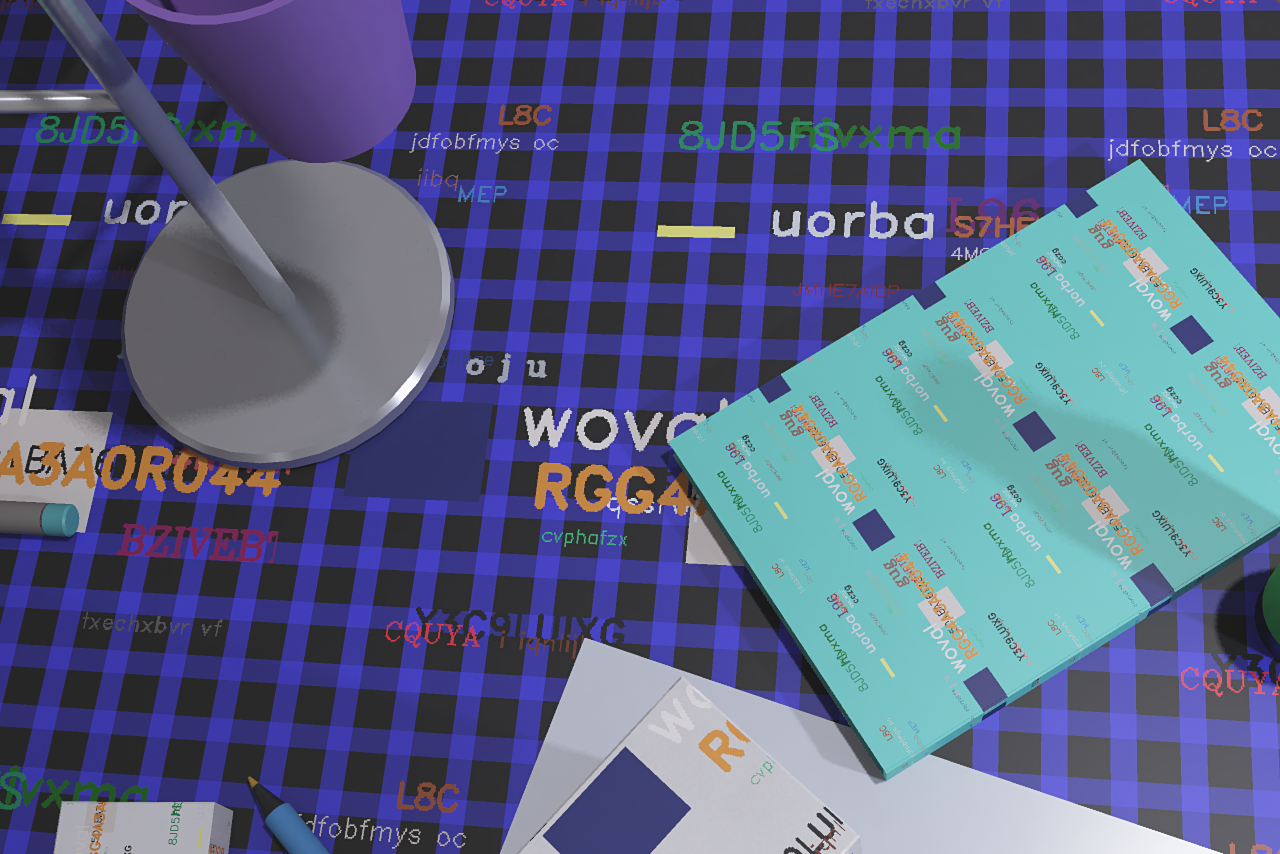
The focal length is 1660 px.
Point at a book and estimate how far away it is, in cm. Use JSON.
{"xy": [1006, 465], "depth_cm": 67.2}
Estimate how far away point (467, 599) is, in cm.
69.9
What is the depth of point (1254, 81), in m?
0.74
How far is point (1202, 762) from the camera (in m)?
0.63
